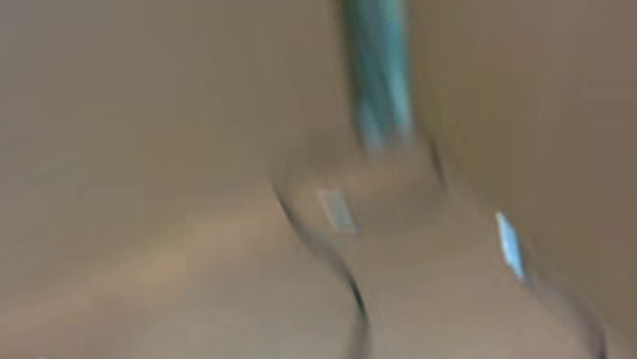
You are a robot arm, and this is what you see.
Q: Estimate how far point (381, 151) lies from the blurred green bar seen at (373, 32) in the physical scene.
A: 15.7 cm
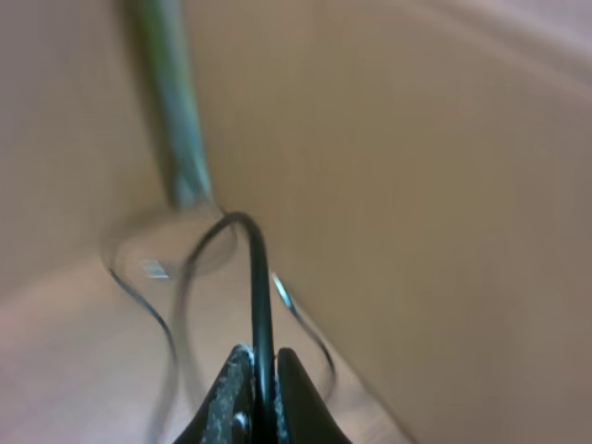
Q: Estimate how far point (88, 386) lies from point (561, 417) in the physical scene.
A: 46.5 cm
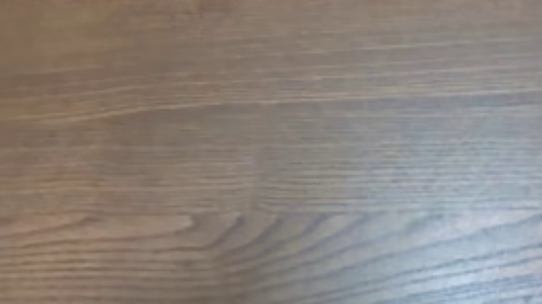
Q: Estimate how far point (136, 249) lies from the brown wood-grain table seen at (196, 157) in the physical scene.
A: 8.5 cm
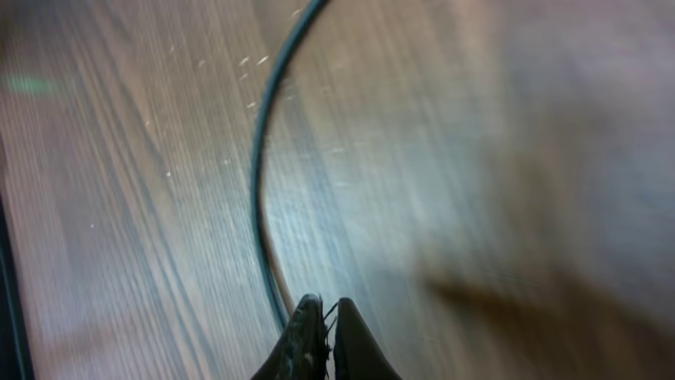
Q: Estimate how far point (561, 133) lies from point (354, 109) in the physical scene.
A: 6.7 cm
